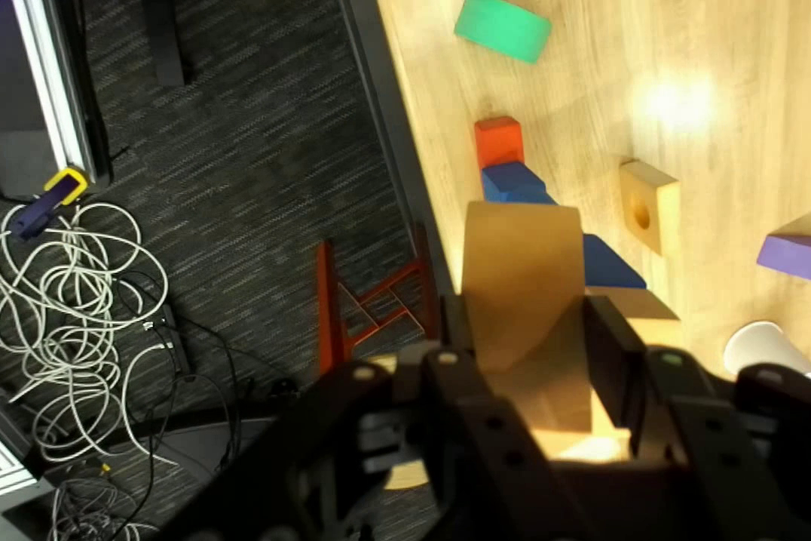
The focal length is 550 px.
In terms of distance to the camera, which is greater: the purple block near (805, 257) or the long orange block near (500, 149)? The purple block.
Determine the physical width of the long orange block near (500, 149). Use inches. 1.6 in.
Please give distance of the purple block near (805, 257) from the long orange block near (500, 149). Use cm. 37.8 cm.
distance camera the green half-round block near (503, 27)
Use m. 0.452 m.
